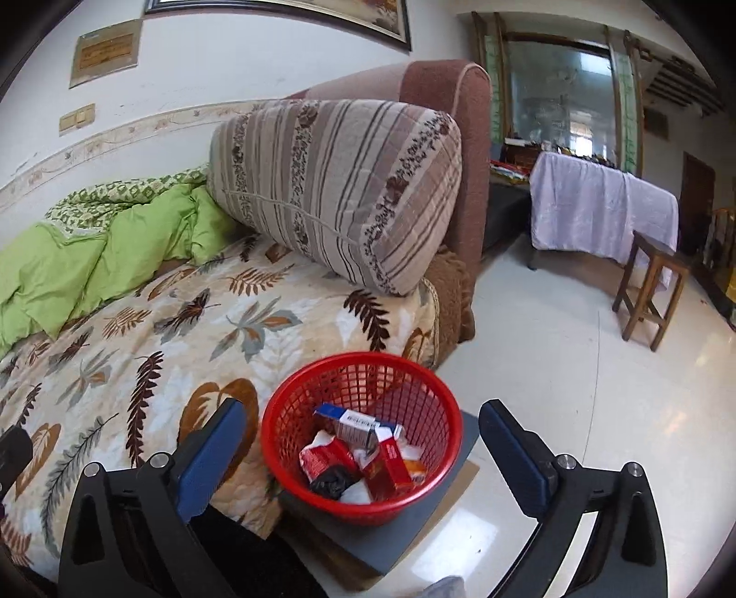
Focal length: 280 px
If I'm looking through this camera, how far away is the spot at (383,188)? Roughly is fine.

38 cm

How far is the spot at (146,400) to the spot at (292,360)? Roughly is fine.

23 cm

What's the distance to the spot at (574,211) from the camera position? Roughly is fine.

121 cm

